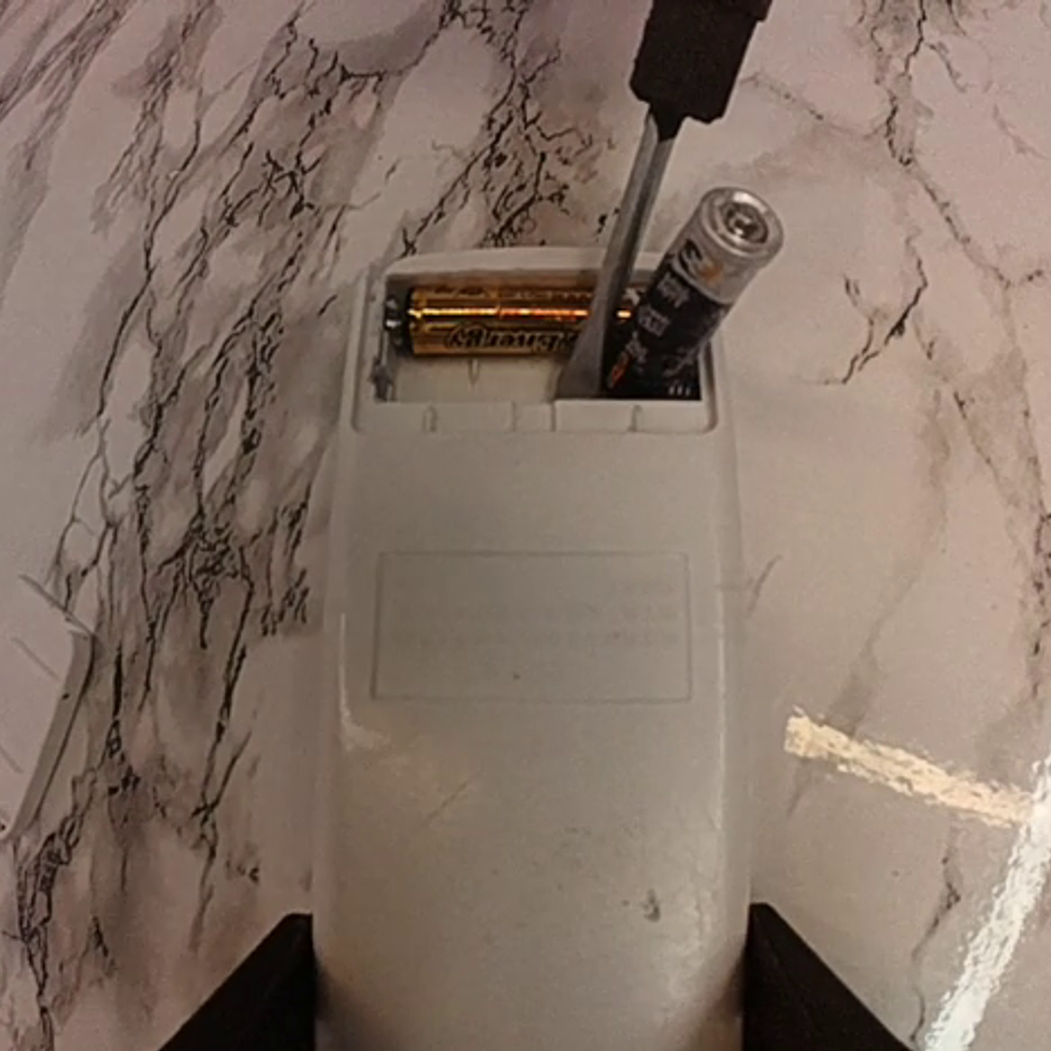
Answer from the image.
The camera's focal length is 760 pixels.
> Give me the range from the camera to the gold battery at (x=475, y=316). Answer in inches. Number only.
4.2
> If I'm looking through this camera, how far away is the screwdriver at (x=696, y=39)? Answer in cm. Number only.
7.0
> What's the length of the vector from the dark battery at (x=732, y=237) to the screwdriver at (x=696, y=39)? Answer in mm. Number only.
24
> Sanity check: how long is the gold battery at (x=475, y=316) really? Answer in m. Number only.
0.029
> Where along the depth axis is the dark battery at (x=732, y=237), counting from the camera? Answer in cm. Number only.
8.1
